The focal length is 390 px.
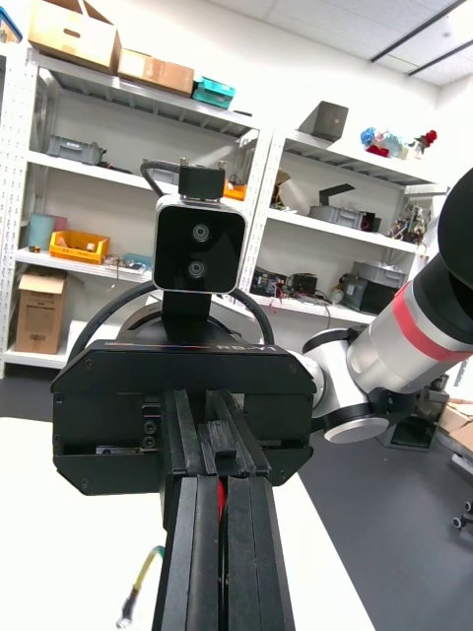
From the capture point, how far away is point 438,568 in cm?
169.3

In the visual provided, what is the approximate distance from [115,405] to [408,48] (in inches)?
135.29

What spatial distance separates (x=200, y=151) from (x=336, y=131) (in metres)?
0.92

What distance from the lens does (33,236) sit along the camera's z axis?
2.40m

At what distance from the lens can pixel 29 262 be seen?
230.4cm

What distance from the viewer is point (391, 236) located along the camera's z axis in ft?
9.78

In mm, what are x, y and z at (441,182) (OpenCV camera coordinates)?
(1520, -957, 2792)

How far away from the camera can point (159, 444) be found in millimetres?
176

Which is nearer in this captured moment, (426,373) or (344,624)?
(426,373)

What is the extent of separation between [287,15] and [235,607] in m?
3.27

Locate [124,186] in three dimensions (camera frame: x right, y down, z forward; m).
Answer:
(-0.735, -0.863, 2.611)

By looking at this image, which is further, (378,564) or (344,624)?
(378,564)

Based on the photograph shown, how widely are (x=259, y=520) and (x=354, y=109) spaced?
11.089ft

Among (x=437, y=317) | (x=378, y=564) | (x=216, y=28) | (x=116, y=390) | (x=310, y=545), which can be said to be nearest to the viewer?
(x=116, y=390)

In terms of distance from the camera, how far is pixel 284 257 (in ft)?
10.00

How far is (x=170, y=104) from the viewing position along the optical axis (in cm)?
216.3

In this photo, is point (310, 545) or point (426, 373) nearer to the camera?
point (426, 373)

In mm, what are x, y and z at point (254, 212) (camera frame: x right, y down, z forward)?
(134, -635, 2415)

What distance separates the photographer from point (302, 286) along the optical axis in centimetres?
309.1

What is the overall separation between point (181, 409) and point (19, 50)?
2.62 metres

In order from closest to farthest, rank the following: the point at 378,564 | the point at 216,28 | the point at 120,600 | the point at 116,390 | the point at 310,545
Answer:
1. the point at 116,390
2. the point at 120,600
3. the point at 310,545
4. the point at 378,564
5. the point at 216,28

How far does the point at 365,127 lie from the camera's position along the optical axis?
2.96 metres

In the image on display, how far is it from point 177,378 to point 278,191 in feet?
9.21
